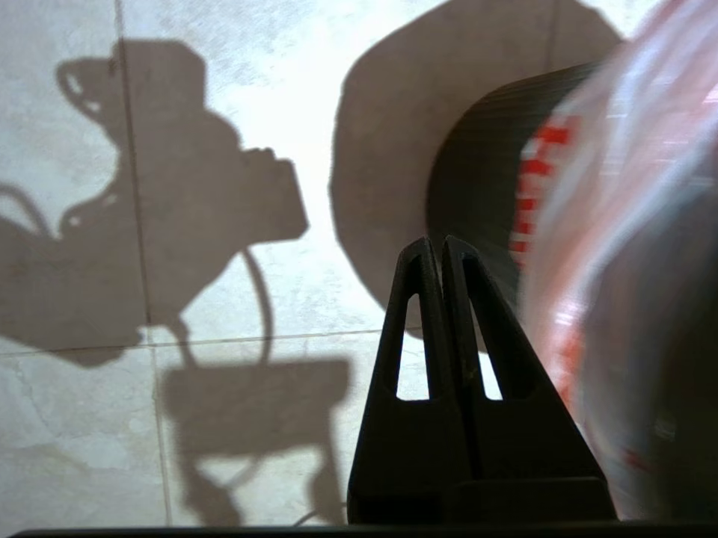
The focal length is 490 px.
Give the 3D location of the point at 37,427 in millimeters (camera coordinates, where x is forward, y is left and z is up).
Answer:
(385, 246, -122)

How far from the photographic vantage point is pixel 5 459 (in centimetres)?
38.9

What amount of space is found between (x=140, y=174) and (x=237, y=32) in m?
0.117

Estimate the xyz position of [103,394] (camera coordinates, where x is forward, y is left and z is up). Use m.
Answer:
(0.387, 0.197, -0.097)

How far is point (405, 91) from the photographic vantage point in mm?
363

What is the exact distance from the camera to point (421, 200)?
38.9 centimetres

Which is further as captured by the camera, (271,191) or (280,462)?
(280,462)

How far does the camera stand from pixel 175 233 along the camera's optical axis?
0.361 meters

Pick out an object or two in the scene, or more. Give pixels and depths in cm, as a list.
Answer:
- bin (476, 172): 30.2 cm

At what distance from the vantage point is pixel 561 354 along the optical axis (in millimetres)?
150

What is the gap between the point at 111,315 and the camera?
37.0 cm

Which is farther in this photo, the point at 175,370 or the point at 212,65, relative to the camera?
the point at 175,370

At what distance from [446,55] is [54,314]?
34.3 cm

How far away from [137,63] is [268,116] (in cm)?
8.7

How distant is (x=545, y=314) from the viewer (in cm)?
14.7

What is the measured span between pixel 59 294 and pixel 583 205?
358mm

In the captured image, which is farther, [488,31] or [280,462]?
[280,462]

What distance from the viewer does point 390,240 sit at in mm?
394
